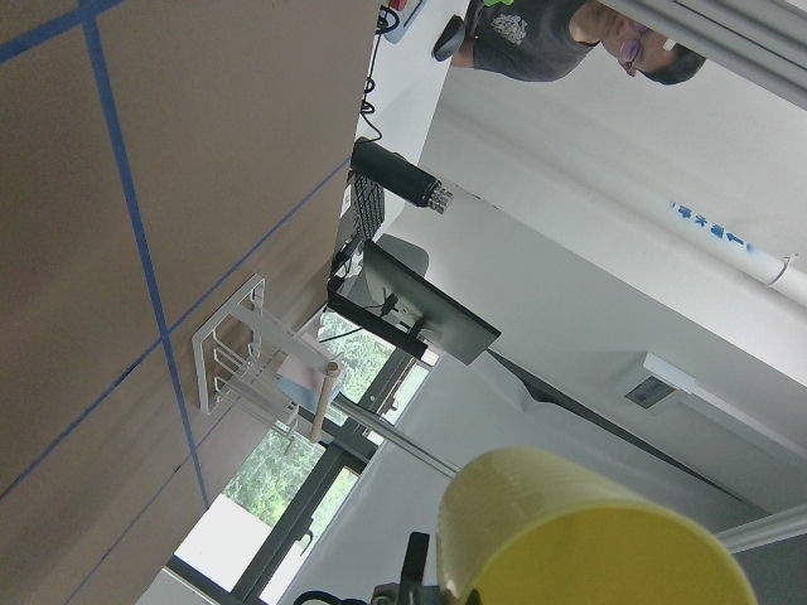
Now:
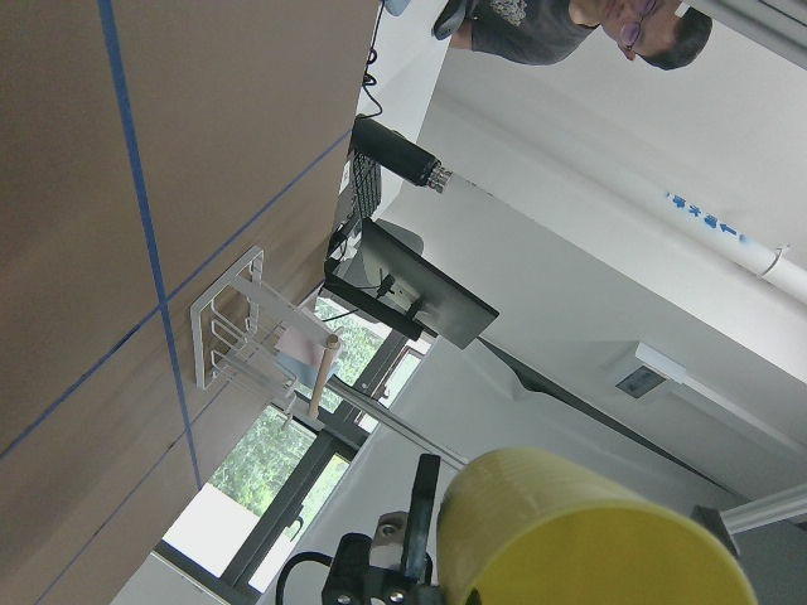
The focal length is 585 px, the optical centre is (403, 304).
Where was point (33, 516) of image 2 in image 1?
[40, 544]
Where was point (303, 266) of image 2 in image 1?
[304, 291]
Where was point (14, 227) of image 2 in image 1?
[16, 278]
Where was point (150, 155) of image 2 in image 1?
[148, 200]
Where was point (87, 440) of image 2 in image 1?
[93, 469]
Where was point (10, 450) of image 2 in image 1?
[17, 484]
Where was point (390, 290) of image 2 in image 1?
[394, 308]
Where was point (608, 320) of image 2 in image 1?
[616, 331]
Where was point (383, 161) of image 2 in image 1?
[385, 183]
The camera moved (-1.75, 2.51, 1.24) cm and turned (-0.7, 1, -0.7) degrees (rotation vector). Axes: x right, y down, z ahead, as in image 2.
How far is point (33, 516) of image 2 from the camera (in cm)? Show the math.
In image 1: (40, 544)
Lens distortion: small
With the camera's turn undone = (40, 544) rotated by (0.7, -1, 0.7) degrees = (25, 534)
Disparity in y = 534 - 516 = 18 px
Pixels from centre = 534 - 304 = 230 px
Depth = (focal length · move down - pixels from centre · move ahead) / disparity = (585 · 2.51 - 230 · 1.24) / 18 = (1468.35 - 285.2) / 18 = 1183.15 / 18 = 65.7 cm
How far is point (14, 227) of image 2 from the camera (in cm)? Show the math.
In image 1: (16, 278)
Lens distortion: small
With the camera's turn undone = (16, 278) rotated by (0.7, -1, 0.7) degrees = (1, 266)
Disparity in y = 266 - 227 = 39 px
Pixels from centre = 266 - 304 = -38 px
Depth = (focal length · move down - pixels from centre · move ahead) / disparity = (585 · 2.51 - (-38) · 1.24) / 39 = (1468.35 - (-47.12)) / 39 = 1515.47 / 39 = 38.9 cm
